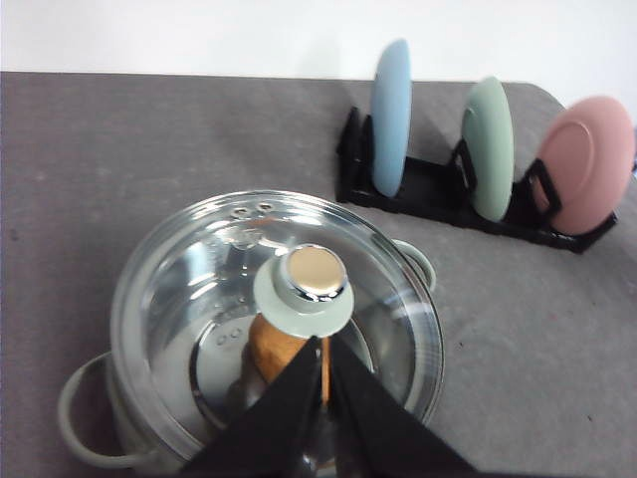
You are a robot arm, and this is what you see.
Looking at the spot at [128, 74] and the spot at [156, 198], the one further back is the spot at [128, 74].
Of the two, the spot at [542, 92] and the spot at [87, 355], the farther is the spot at [542, 92].
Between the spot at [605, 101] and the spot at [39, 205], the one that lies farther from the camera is the spot at [605, 101].
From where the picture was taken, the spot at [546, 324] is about 60.7 cm away.
